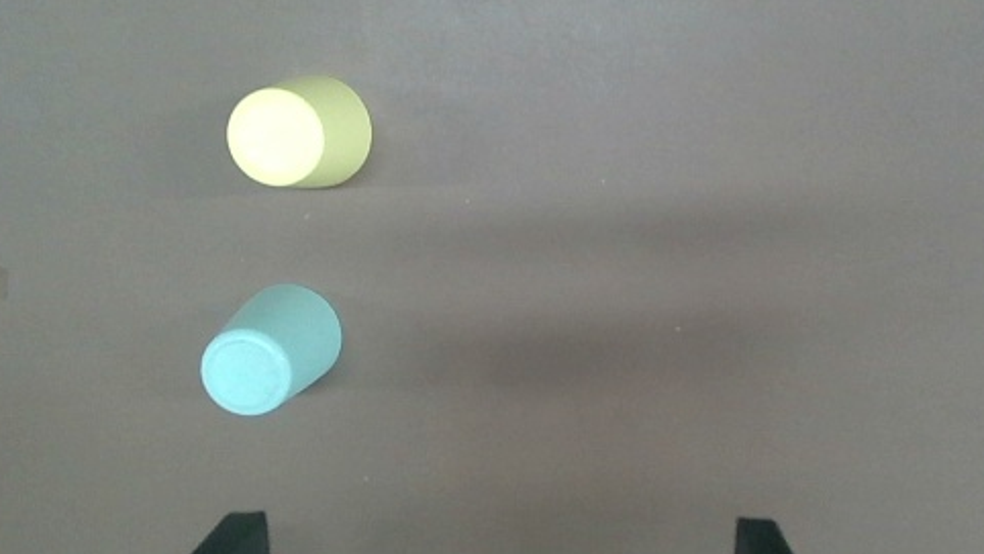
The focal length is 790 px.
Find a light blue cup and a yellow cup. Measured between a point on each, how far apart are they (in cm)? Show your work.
Light blue cup: at (278, 346), depth ≈ 48.3 cm
Yellow cup: at (301, 131), depth ≈ 45.7 cm
Offset in the image plane ≈ 12.9 cm
Depth offset = 48.3 − 45.7 = 2.6 cm
Distance = √(offset in the image plane² + depth offset²) = √(12.9² + 2.6²) = 13.2 cm
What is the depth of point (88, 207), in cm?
54.9
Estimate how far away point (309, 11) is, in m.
0.525
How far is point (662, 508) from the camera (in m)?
0.591
